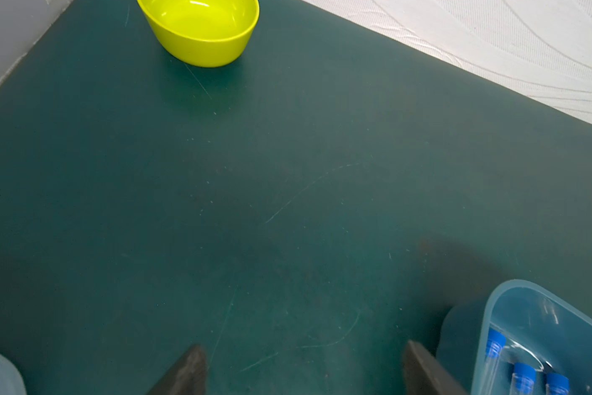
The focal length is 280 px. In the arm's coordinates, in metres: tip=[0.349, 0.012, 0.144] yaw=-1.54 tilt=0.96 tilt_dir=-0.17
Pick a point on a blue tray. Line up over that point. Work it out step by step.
Blue tray: at (556, 339)
Going straight down, the gripper lands at: (256, 359)
Gap right in the image: about 0.266 m
Gap up in the image: about 0.013 m
Image right, in the arm's axes = (cos(yaw), sin(yaw)) = (cos(-1.54), sin(-1.54)) = (0.031, -1.000)
Image up, in the arm's axes = (-sin(yaw), cos(yaw)) = (1.000, 0.031)
Move = gap right * image right + gap up * image up = 0.266 * (0.031, -1.000) + 0.013 * (1.000, 0.031) = (0.021, -0.266) m
Target = tip + move = (0.349, 0.012) + (0.021, -0.266) = (0.370, -0.254) m
Distance to move = sqrt(0.021^2 + (-0.266)^2) = 0.267 m
Already lined up (within 0.02 m)? 0.267 >= 0.02, so no
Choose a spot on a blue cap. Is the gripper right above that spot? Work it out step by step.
Blue cap: at (556, 381)
Going straight down, the gripper lands at: (256, 359)
Gap right in the image: about 0.276 m
Gap up in the image: about -0.019 m
Image right, in the arm's axes = (cos(yaw), sin(yaw)) = (cos(-1.54), sin(-1.54)) = (0.031, -1.000)
Image up, in the arm's axes = (-sin(yaw), cos(yaw)) = (1.000, 0.031)
Move = gap right * image right + gap up * image up = 0.276 * (0.031, -1.000) + (-0.019) * (1.000, 0.031) = (-0.010, -0.277) m
Target = tip + move = (0.349, 0.012) + (-0.010, -0.277) = (0.339, -0.265) m
Distance to move = sqrt((-0.010)^2 + (-0.277)^2) = 0.277 m
Lined up (within 0.02 m)? 0.277 >= 0.02, so no
